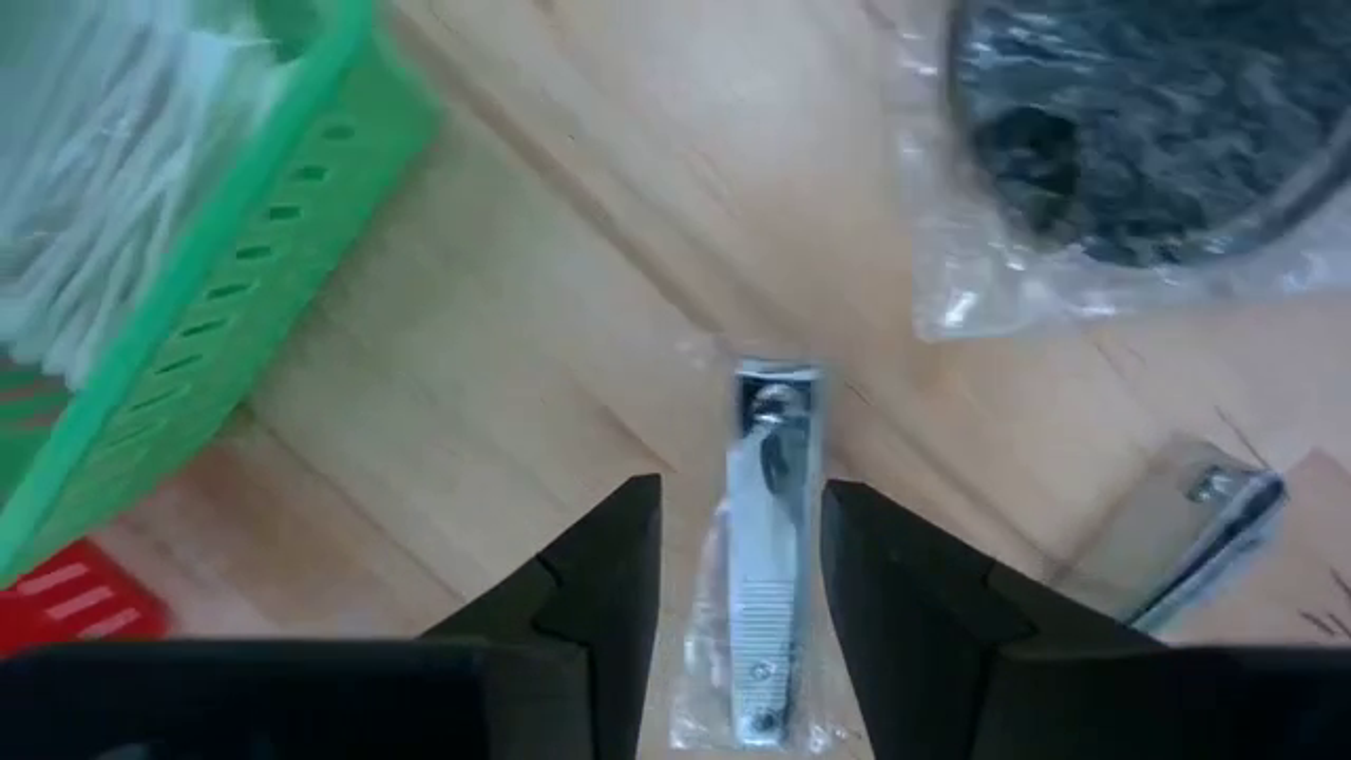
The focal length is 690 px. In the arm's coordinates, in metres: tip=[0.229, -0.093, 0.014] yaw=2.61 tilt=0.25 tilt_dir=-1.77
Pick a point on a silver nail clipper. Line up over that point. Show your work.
Silver nail clipper: pixel (763, 554)
Spot straight below the gripper: (739, 469)
Error right in the picture ≈ 0.005 m
Error up in the picture ≈ -0.017 m
Picture right, in the arm's axes = (cos(yaw), sin(yaw)) = (cos(2.61), sin(2.61)) = (-0.862, 0.507)
Picture up, in the arm's axes = (-sin(yaw), cos(yaw)) = (-0.507, -0.862)
Move = error right × picture right + error up × picture up = 0.005 × (-0.862, 0.507) + (-0.017) × (-0.507, -0.862) = (0.004, 0.017) m
Target = tip + move = (0.229, -0.093) + (0.004, 0.017) = (0.233, -0.076) m
Length of the move = √(0.004² + 0.017²) = 0.017 m
Lined up to begin with (within 0.02 m)? 0.017 < 0.02, so yes
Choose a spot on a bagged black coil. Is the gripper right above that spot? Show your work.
Bagged black coil: pixel (1132, 117)
Spot straight below the gripper: (739, 469)
Error right in the picture ≈ 0.065 m
Error up in the picture ≈ 0.063 m
Picture right, in the arm's axes = (cos(yaw), sin(yaw)) = (cos(2.61), sin(2.61)) = (-0.862, 0.507)
Picture up, in the arm's axes = (-sin(yaw), cos(yaw)) = (-0.507, -0.862)
Move = error right × picture right + error up × picture up = 0.065 × (-0.862, 0.507) + 0.063 × (-0.507, -0.862) = (-0.088, -0.021) m
Target = tip + move = (0.229, -0.093) + (-0.088, -0.021) = (0.141, -0.114) m
Length of the move = √((-0.088)² + (-0.021)²) = 0.090 m
Lined up (within 0.02 m)? 0.090 ≥ 0.02, so no
